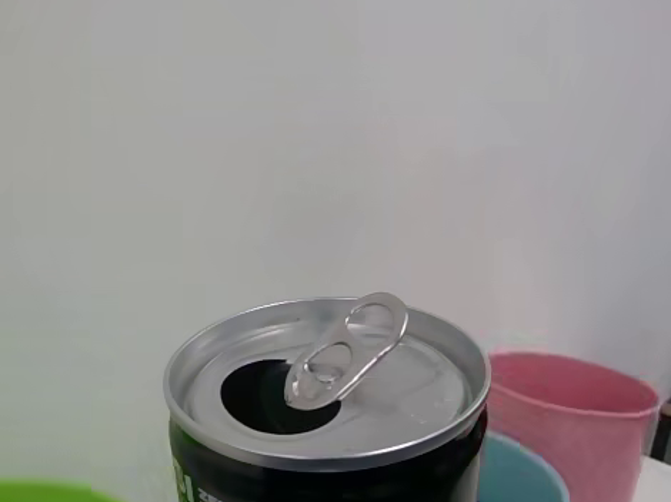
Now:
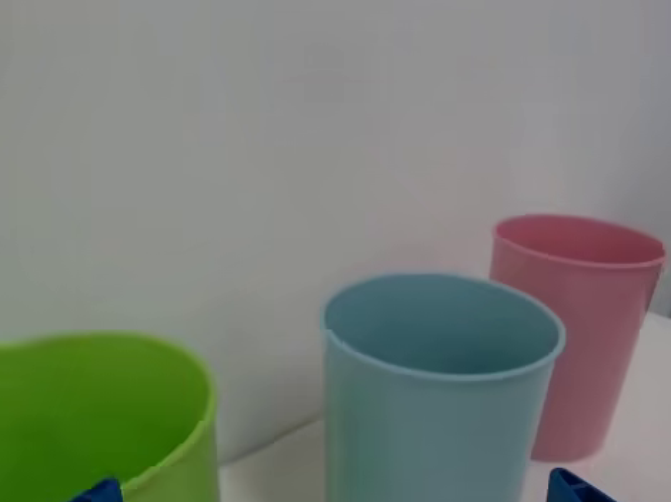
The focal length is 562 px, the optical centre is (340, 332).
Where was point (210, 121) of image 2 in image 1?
[184, 249]
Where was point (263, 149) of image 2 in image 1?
[239, 279]
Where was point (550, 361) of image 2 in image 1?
out of view
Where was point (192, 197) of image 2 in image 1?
[157, 326]
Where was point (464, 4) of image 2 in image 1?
[447, 151]
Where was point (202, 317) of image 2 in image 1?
[156, 457]
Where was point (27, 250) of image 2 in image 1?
out of view
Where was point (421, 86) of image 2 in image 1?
[404, 224]
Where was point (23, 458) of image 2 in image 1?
out of view
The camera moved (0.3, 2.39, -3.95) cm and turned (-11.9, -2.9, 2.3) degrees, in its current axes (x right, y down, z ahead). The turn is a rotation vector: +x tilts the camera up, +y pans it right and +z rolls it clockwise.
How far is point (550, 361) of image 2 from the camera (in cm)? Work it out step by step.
In image 1: out of view, so can't triangulate
Estimated depth ≈ 33.4 cm
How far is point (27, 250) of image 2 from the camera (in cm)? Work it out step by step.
In image 1: out of view, so can't triangulate
Estimated depth ≈ 38.9 cm
